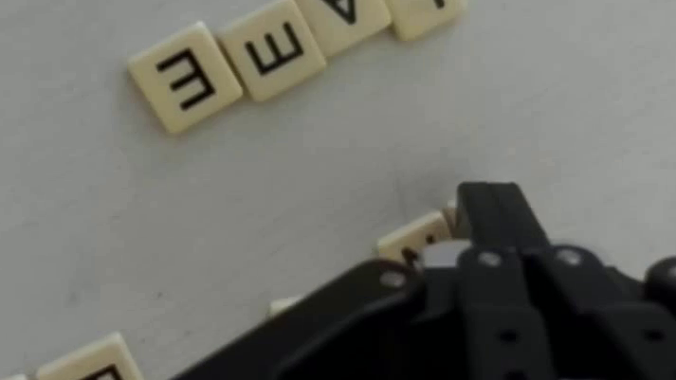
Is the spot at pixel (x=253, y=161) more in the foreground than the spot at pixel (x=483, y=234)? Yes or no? No
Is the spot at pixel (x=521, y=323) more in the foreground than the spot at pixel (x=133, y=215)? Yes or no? Yes
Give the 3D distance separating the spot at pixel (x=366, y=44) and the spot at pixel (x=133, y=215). 66 mm
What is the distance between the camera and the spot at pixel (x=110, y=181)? 153 mm
